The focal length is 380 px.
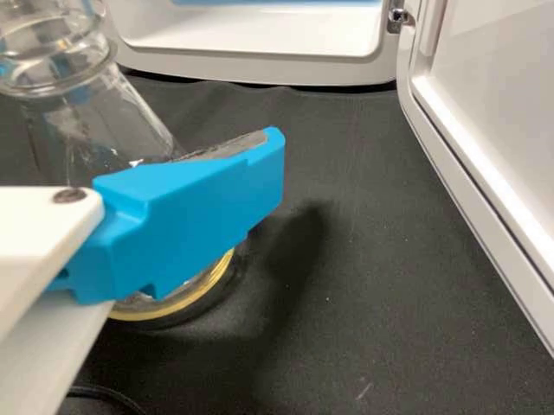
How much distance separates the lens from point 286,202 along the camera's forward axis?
0.704 ft

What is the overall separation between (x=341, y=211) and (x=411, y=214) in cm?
3.6

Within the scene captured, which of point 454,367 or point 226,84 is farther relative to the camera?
point 226,84

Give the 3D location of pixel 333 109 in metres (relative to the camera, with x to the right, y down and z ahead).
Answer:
(0.044, -0.072, 0.275)

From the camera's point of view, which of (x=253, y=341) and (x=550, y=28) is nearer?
(x=550, y=28)

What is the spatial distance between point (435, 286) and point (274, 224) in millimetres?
84

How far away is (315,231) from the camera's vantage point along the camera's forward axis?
198 millimetres

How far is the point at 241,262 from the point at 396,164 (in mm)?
111

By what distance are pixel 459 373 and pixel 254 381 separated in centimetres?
7.7

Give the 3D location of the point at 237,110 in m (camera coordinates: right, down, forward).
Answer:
(-0.027, -0.075, 0.289)

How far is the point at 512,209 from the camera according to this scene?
15.0cm

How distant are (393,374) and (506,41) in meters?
0.138

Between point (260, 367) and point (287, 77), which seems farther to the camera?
point (287, 77)

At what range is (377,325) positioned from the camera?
15.9 cm

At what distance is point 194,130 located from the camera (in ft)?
0.904

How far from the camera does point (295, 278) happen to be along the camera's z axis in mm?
179

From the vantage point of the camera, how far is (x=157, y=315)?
0.164m

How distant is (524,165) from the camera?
14.9 centimetres

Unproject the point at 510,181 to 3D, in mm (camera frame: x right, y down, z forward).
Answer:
(98, -11, 158)

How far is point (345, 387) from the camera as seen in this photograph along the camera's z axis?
0.144 meters

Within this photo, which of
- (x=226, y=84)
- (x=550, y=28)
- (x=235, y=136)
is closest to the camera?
(x=550, y=28)

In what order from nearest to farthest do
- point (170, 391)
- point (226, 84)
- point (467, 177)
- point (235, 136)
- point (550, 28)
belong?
1. point (550, 28)
2. point (170, 391)
3. point (467, 177)
4. point (235, 136)
5. point (226, 84)

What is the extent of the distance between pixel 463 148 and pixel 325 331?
0.349 feet
